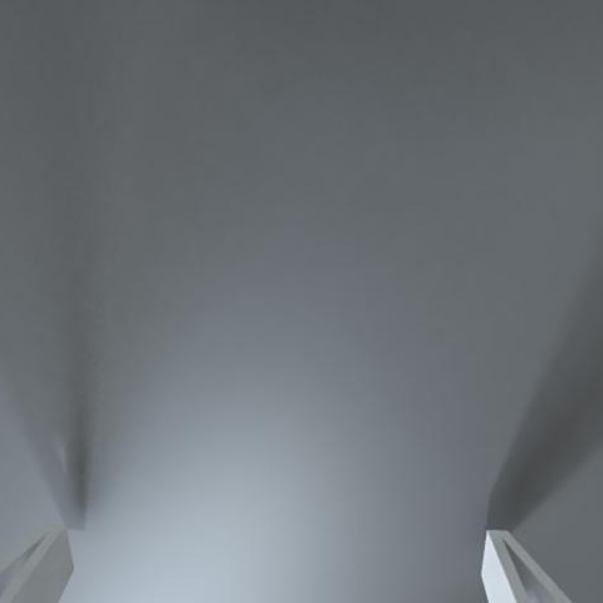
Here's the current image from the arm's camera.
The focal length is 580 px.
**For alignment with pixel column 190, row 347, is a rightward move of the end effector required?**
No

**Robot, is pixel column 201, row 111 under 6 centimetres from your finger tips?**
No

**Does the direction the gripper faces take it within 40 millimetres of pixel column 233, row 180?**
No

